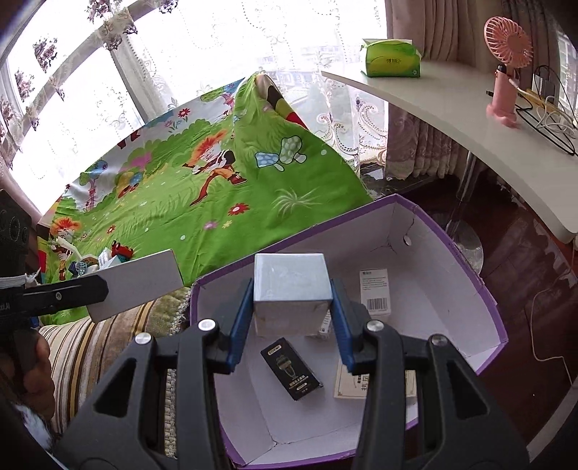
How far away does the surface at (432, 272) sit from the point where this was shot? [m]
About 0.258 meters from the camera.
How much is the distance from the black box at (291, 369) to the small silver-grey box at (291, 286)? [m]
Looks like 0.171 meters.
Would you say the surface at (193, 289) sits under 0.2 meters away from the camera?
No
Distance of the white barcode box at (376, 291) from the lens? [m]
It's about 0.273 meters away.
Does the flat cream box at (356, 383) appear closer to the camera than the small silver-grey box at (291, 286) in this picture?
No
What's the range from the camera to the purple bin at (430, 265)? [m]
About 0.258 meters from the camera.
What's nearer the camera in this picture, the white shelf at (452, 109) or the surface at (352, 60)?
The white shelf at (452, 109) is the nearer one.
